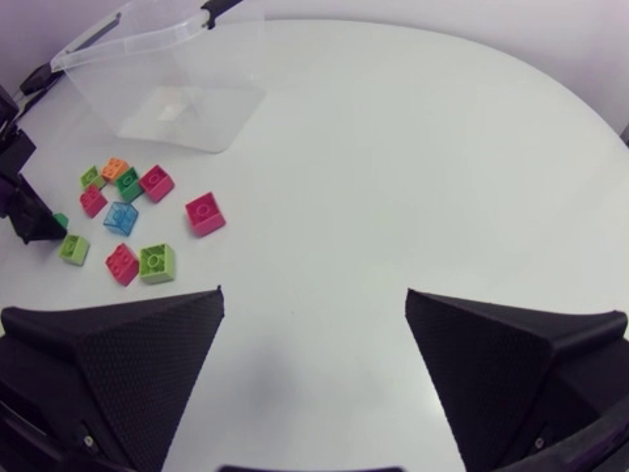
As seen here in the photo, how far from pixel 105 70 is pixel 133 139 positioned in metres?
0.155

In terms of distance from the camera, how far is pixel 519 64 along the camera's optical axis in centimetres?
43.7

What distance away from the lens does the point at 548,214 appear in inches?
10.81

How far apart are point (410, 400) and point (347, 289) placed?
11.2 centimetres

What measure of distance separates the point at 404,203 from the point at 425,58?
1.077ft

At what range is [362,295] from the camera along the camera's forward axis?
0.830 feet

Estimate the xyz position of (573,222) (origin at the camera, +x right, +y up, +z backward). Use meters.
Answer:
(0.320, 0.012, -0.266)

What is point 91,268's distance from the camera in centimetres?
28.1

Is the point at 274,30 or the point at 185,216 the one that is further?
the point at 274,30

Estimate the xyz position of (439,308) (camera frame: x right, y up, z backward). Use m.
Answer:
(0.037, -0.022, -0.081)

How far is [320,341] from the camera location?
0.237m

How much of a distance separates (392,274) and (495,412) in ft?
0.696

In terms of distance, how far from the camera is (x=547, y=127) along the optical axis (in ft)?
1.131

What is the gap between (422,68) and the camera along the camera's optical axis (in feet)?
1.362

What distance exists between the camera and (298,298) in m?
0.256

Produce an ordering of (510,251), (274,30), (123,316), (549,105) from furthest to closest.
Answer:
1. (274,30)
2. (549,105)
3. (510,251)
4. (123,316)

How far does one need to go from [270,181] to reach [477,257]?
22.9 cm

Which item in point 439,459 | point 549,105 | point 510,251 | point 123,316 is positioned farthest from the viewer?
point 549,105

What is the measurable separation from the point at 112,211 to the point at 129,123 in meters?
0.142

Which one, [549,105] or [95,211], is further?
[549,105]

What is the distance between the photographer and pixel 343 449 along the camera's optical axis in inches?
7.56

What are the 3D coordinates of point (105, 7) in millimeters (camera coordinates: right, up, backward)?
(-618, 653, -505)

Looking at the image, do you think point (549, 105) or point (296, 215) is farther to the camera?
point (549, 105)
